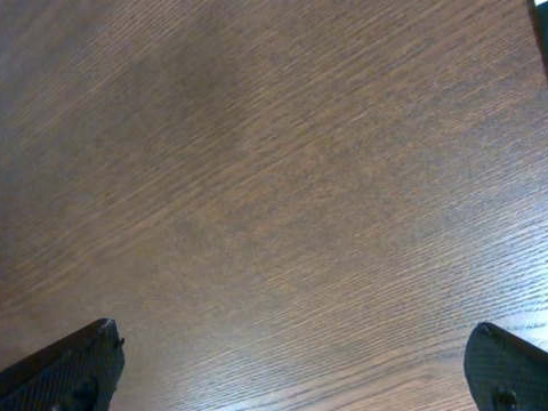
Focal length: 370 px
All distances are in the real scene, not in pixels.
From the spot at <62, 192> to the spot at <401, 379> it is 0.277 metres.
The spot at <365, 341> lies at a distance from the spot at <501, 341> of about 0.176 metres.
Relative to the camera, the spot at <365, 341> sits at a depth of 0.244 metres.
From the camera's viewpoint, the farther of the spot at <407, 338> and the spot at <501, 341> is the spot at <407, 338>.
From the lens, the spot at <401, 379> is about 0.242 metres away.
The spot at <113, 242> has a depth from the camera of 0.280 metres.
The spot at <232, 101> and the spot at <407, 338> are 0.190 metres apart.
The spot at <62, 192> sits 0.284 metres from the camera.
